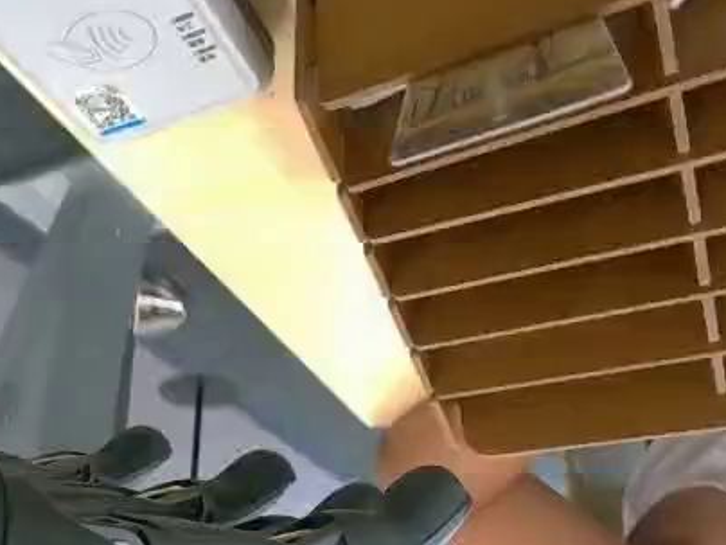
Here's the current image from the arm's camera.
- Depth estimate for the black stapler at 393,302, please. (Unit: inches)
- There isn't a black stapler in this view.
- What distance separates pixel 478,6 from the camera? (Unit: inches)
- 9.4 in, roughly.
- At which pixel can you see a card, and how far away, in inches?
- 514,96, 7.8 in
